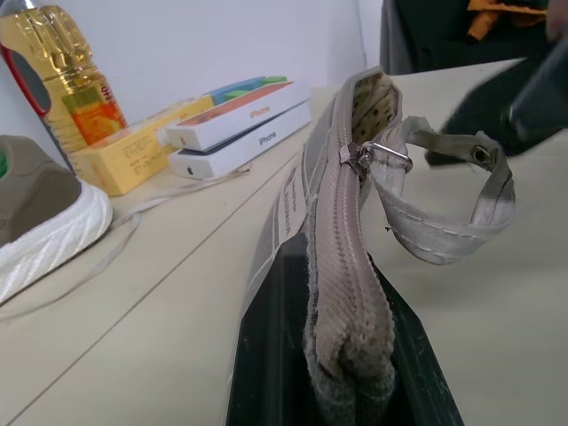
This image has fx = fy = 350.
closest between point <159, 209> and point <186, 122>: point <159, 209>
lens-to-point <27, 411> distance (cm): 18
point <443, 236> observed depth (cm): 9
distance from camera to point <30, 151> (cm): 30
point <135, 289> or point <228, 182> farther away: point <228, 182>
